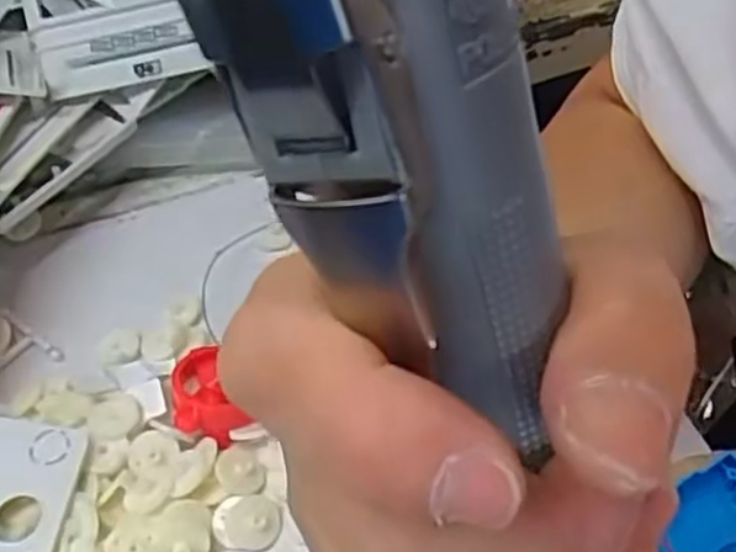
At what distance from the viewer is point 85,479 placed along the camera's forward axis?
1.307 ft

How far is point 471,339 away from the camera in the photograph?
12.1 cm

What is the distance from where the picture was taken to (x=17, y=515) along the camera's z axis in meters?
0.390

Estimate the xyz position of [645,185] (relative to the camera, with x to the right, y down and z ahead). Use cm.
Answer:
(10.4, -3.4, 31.6)

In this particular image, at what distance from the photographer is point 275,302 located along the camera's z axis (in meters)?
0.122

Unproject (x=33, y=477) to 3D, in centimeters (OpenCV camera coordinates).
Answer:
(-14.8, 9.0, 39.1)

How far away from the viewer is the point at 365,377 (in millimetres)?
111

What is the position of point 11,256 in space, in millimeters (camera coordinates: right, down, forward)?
(-214, -12, 531)

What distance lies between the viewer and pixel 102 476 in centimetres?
39.9

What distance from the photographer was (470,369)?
123mm

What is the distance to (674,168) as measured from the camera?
32.2cm

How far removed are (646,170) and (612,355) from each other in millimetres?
219

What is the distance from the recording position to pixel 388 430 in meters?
0.108
